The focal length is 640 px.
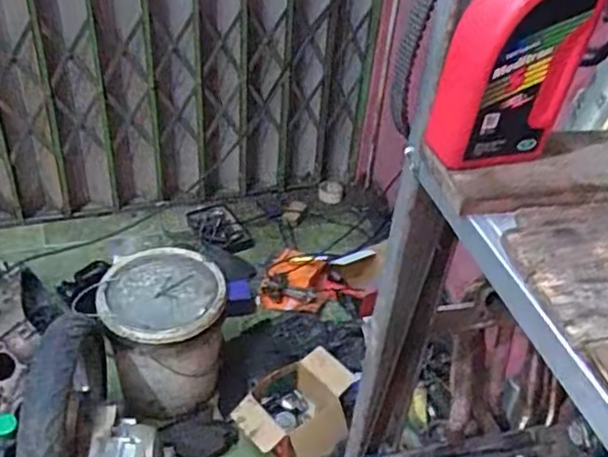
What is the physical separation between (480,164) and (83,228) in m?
1.733

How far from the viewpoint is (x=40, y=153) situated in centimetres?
211.6

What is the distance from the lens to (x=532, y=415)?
42.91 inches

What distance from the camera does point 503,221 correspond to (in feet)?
1.849

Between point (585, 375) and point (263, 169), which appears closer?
point (585, 375)

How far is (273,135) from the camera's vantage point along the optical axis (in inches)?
82.68

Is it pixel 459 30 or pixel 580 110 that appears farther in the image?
pixel 580 110

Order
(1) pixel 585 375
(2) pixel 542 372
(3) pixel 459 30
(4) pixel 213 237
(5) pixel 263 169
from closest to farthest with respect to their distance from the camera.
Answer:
(1) pixel 585 375 → (3) pixel 459 30 → (2) pixel 542 372 → (4) pixel 213 237 → (5) pixel 263 169

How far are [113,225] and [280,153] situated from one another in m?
0.613

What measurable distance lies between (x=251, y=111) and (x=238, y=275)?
0.521 metres

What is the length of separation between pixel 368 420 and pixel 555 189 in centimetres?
47.7

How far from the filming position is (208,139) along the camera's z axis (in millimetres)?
2128

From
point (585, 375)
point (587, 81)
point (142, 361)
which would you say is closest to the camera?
point (585, 375)

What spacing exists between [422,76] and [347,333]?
1.150m

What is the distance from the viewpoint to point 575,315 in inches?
18.72

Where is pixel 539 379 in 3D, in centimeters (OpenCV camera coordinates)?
(39.4, 25.2, 106.4)

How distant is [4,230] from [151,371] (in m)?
0.942

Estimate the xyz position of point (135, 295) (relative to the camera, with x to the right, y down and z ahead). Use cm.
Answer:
(-39.7, 15.8, 150.0)

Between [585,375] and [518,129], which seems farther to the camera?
[518,129]

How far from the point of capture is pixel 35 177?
2173mm

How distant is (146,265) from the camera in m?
1.535

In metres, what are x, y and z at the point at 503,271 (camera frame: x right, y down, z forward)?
(0.169, 0.036, 0.538)

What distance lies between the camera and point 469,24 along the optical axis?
1.716 ft
